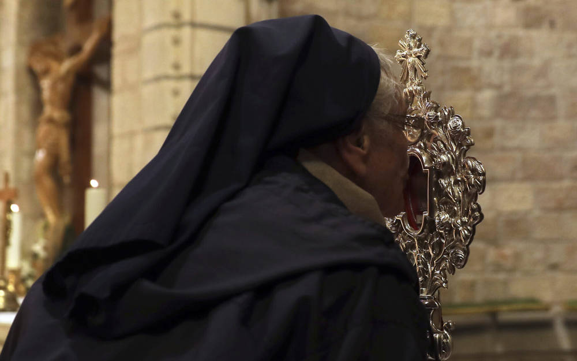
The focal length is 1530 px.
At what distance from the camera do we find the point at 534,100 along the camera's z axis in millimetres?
10594

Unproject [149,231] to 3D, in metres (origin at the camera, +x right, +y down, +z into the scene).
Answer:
(-0.20, 0.07, 2.16)

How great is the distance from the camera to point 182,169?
2.26 meters

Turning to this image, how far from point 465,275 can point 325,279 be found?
8.30 metres

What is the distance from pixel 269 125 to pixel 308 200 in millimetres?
136

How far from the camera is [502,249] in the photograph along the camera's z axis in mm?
10383

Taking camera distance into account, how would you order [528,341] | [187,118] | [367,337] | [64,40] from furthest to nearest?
[64,40], [528,341], [187,118], [367,337]

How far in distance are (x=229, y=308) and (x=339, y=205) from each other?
1.03 feet

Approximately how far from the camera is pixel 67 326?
7.50 feet

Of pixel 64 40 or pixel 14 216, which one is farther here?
pixel 64 40

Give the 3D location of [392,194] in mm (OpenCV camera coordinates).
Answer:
(193, 27, 2850)

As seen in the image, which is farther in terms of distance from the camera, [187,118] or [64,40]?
[64,40]

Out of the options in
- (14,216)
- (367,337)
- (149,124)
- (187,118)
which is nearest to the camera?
(367,337)

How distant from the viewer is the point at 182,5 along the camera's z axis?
824cm

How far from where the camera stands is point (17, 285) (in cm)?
823

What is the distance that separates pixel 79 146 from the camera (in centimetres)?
1242

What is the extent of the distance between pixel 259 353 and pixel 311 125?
0.45 meters

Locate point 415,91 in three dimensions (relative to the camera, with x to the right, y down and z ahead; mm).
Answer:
(302, -211, 3635)

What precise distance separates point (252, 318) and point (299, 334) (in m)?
0.07

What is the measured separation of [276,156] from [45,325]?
0.44 meters

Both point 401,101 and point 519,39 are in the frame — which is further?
point 519,39

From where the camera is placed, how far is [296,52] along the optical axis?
2344 mm

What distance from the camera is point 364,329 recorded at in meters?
2.04
